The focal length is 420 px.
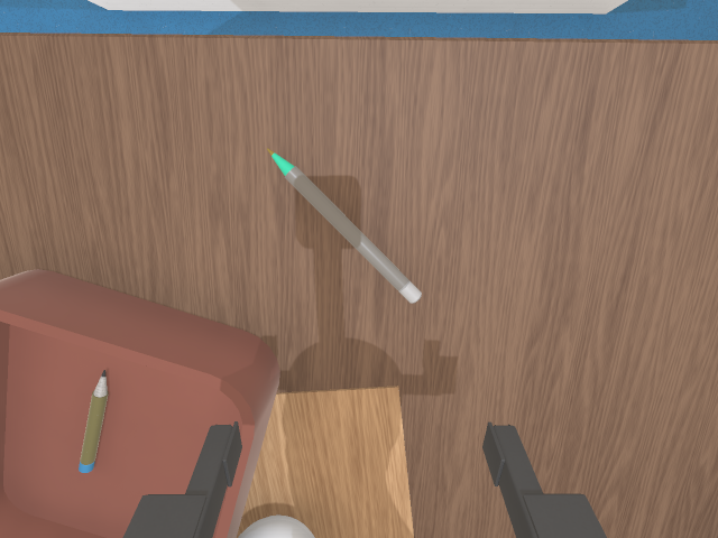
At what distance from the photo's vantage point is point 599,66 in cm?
21.4

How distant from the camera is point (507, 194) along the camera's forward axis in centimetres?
23.5

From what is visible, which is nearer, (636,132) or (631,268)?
(636,132)

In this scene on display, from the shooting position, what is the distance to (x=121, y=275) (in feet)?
0.882

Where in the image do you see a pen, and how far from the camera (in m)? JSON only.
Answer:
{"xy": [347, 229], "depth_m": 0.239}

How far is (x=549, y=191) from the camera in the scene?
0.233m

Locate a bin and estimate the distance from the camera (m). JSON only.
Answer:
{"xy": [137, 407], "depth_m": 0.292}

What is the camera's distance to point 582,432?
0.905 feet

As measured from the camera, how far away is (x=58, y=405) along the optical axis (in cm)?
29.7

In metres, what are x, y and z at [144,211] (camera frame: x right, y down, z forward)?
(-0.131, -0.035, 0.255)

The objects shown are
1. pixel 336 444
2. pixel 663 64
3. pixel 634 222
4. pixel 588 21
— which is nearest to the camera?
pixel 663 64

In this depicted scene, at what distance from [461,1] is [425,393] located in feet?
2.247

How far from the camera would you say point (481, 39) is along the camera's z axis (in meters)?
0.215

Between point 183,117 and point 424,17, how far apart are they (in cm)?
67.8

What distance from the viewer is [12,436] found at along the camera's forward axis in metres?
0.308

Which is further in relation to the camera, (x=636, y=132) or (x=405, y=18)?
(x=405, y=18)

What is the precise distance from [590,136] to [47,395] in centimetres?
38.6

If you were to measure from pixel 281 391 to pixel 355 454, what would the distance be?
0.069 m

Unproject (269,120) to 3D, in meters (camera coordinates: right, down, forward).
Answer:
(-0.050, -0.083, 0.234)
